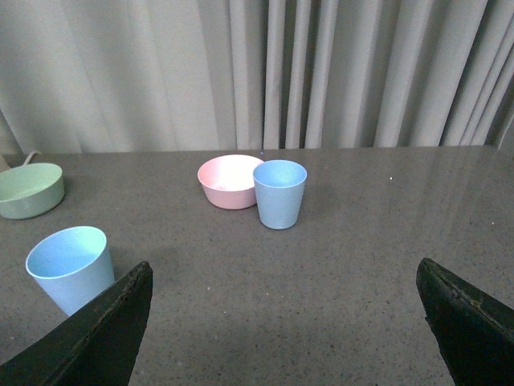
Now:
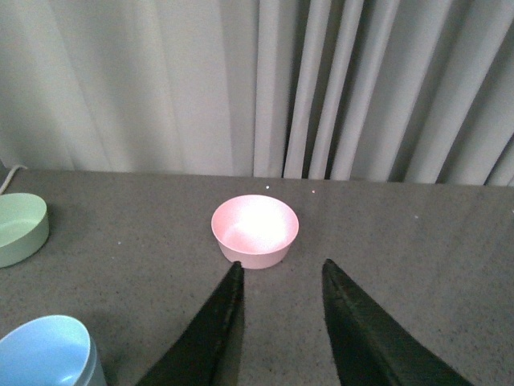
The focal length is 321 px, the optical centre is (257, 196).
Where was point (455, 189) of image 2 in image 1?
[412, 150]
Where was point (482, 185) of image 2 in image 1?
[436, 146]
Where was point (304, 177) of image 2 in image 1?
[281, 147]
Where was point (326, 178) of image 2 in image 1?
[301, 148]
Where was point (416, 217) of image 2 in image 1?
[376, 171]
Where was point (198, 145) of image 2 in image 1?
[188, 124]
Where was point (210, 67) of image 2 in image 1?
[193, 54]
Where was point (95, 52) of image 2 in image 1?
[98, 47]
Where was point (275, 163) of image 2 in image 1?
[255, 137]
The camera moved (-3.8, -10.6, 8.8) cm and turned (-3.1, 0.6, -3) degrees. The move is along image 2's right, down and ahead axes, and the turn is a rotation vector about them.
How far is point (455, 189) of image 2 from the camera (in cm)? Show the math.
Match in image 1: (412, 150)
Lens distortion: small
Corrected for the turn = (412, 150) rotated by (3.1, -0.6, 3) degrees = (412, 141)
Disparity in y = 141 − 189 = -48 px
Pixels from centre = 141 − 196 = -55 px
Depth = (focal length × move down − pixels from centre × move ahead) ÷ disparity = (321 × (-10.6) − (-55) × 8.8) ÷ (-48) = (-3402.6 − (-484)) ÷ (-48) = -2918.6 ÷ (-48) = 60.8 cm
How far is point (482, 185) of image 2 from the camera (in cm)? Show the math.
Match in image 1: (436, 146)
Lens distortion: small
Corrected for the turn = (436, 146) rotated by (3.1, -0.6, 3) degrees = (436, 138)
Disparity in y = 138 − 185 = -47 px
Pixels from centre = 138 − 196 = -58 px
Depth = (focal length × move down − pixels from centre × move ahead) ÷ disparity = (321 × (-10.6) − (-58) × 8.8) ÷ (-47) = (-3402.6 − (-510.4)) ÷ (-47) = -2892.2 ÷ (-47) = 61.5 cm
